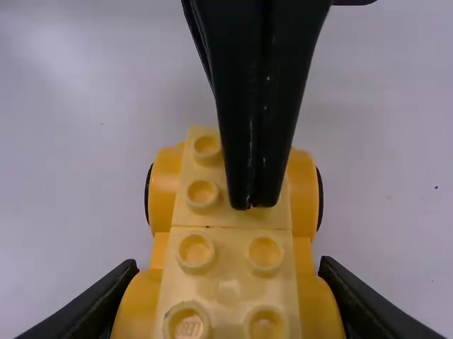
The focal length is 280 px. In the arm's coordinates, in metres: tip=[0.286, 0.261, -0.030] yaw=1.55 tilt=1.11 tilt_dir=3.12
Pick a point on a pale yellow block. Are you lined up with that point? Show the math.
Pale yellow block: pixel (202, 204)
Going straight down, the gripper lands at: (229, 274)
Gap right in the picture ~ -0.007 m
Gap up in the picture ~ 0.006 m
Picture right, in the arm's axes = (cos(yaw), sin(yaw)) = (cos(1.55), sin(1.55)) = (0.021, 1.000)
Picture up, in the arm's axes = (-sin(yaw), cos(yaw)) = (-1.000, 0.021)
Move = gap right * picture right + gap up * picture up = -0.007 * (0.021, 1.000) + 0.006 * (-1.000, 0.021) = (-0.006, -0.007) m
Goal = tip + move = (0.286, 0.261) + (-0.006, -0.007) = (0.280, 0.254) m
Length of the move = sqrt((-0.006)**2 + (-0.007)**2) = 0.009 m
Lined up (within 0.02 m)? 0.009 < 0.02, so yes
